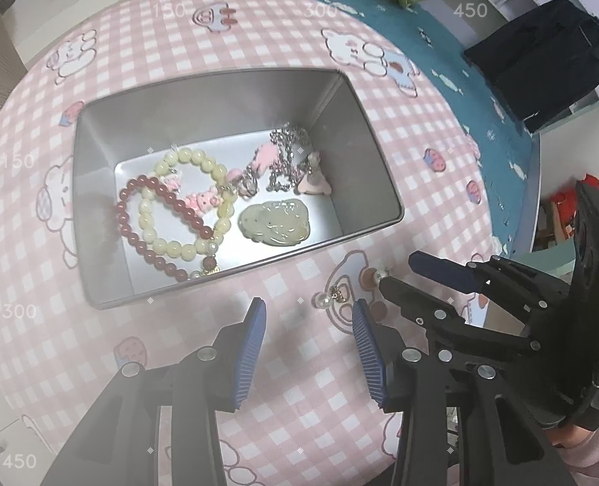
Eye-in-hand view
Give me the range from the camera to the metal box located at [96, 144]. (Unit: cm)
9.8 cm.
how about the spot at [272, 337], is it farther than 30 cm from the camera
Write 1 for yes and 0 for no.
0
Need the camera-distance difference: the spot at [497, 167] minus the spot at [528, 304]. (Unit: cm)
63.0 cm.
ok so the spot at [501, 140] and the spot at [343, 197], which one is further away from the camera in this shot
The spot at [501, 140].
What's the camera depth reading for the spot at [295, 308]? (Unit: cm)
16.0 cm.
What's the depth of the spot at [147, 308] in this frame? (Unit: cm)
13.2 cm.
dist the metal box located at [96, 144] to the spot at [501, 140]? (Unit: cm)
126.5 cm.
